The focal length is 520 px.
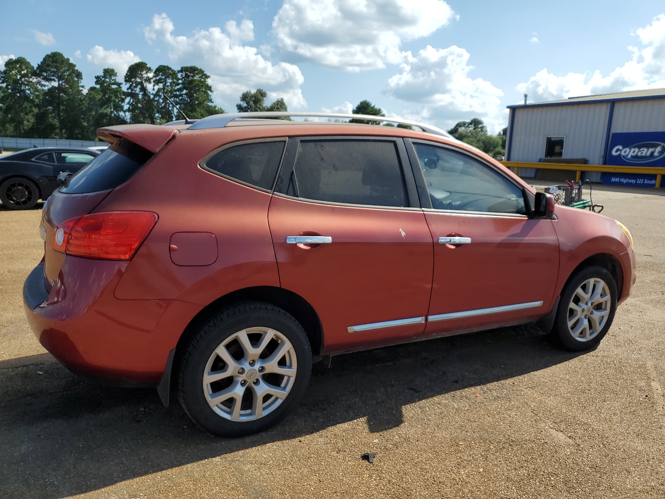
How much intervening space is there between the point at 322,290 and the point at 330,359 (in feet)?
2.10

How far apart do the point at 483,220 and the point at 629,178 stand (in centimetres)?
2650

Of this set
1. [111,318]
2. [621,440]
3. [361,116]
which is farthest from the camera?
[361,116]

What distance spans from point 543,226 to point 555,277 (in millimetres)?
414

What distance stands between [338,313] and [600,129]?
98.7ft

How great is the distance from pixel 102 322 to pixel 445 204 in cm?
222

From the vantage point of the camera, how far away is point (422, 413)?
3.20 metres

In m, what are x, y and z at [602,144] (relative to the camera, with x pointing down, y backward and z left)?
(-5.73, -28.25, -14.77)

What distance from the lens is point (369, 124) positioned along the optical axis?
3.52 m

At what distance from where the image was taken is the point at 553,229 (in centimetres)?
389

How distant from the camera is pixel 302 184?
2988mm

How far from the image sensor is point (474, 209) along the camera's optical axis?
3625 mm

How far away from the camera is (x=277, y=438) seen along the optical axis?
9.54 ft

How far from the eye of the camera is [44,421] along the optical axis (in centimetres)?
296

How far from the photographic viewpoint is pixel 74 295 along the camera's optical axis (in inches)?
98.5

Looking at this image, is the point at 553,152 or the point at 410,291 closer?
the point at 410,291

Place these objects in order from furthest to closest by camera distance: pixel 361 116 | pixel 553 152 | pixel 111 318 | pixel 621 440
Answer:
1. pixel 553 152
2. pixel 361 116
3. pixel 621 440
4. pixel 111 318

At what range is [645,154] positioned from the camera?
26.4m

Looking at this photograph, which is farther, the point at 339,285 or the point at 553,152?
the point at 553,152

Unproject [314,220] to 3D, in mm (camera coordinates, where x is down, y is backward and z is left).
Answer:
(-163, -2918, 104)

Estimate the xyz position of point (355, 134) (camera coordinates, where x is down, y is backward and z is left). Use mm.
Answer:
(-729, -3279, -146)

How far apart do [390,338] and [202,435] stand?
1.27 metres
